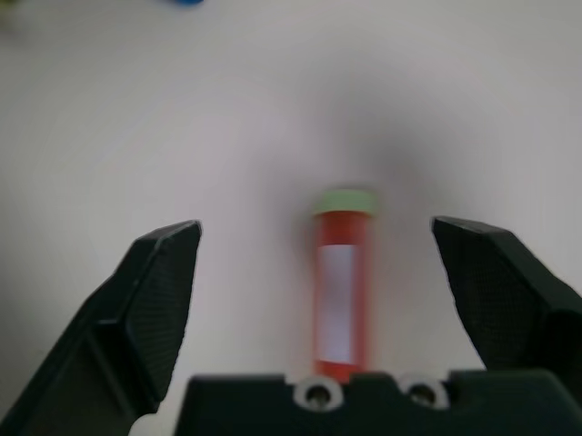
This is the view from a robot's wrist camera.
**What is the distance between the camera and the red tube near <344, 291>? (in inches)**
The depth is 6.8 inches.

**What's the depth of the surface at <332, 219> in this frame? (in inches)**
Roughly 7.3 inches.

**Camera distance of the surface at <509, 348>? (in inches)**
2.7 inches from the camera.

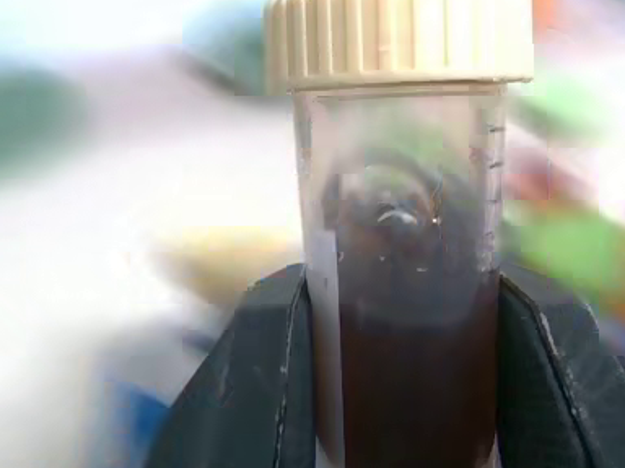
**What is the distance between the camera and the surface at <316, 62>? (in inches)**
The depth is 3.0 inches.

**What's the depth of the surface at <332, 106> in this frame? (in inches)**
Roughly 3.0 inches.

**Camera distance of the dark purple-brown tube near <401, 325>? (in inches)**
3.1 inches from the camera.

